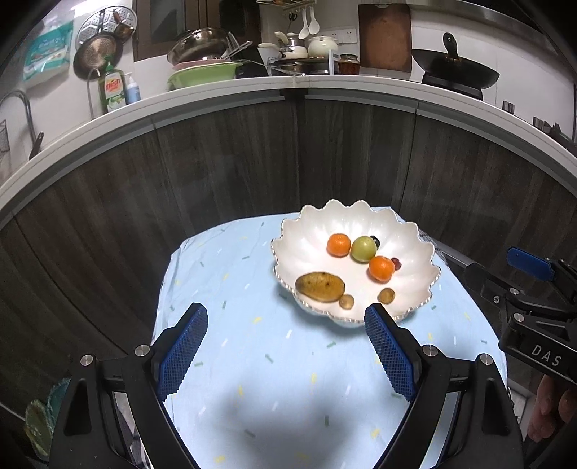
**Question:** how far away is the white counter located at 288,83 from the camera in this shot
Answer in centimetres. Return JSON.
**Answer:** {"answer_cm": 53.0}

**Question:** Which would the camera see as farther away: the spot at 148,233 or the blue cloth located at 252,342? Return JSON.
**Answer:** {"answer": "spot at 148,233"}

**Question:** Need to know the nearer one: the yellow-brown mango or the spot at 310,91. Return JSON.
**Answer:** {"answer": "yellow-brown mango"}

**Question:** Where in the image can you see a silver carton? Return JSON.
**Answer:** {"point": null}

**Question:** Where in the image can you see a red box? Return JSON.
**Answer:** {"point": null}

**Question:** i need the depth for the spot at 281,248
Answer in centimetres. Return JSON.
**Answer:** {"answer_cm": 37.3}

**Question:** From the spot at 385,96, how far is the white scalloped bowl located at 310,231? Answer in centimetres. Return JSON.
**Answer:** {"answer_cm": 38.3}

